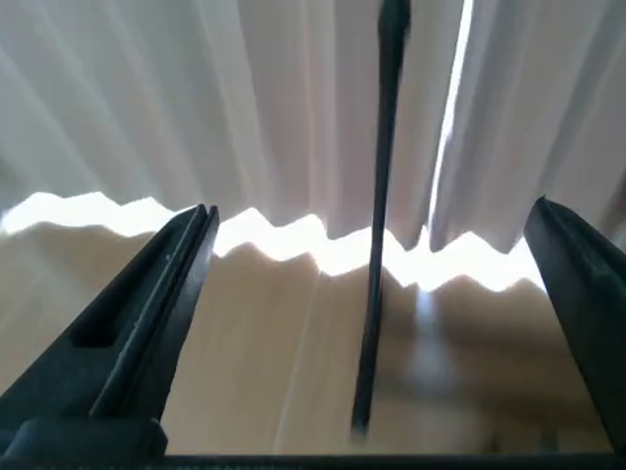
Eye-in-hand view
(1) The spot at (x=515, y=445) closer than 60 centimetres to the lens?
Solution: No.
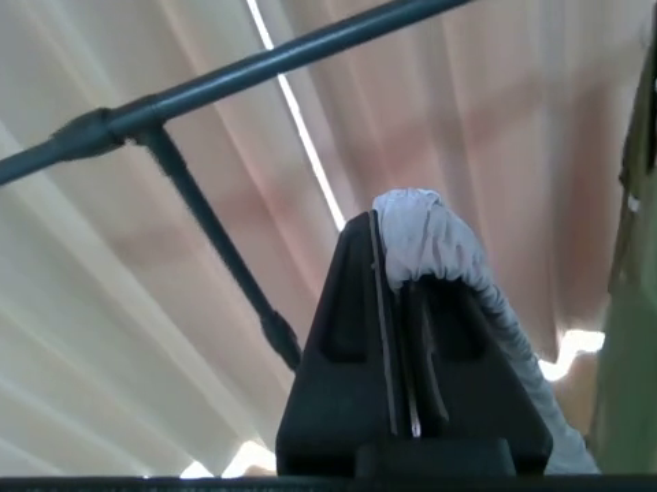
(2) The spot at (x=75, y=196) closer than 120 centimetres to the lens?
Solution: Yes.
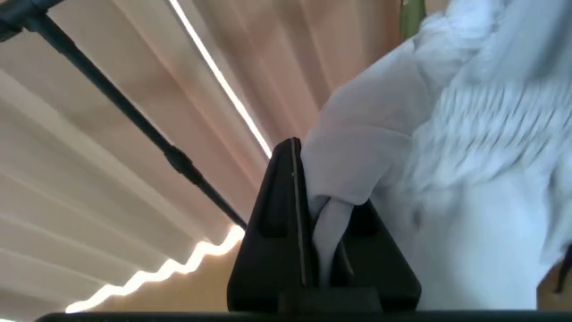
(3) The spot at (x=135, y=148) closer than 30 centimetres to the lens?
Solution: No.
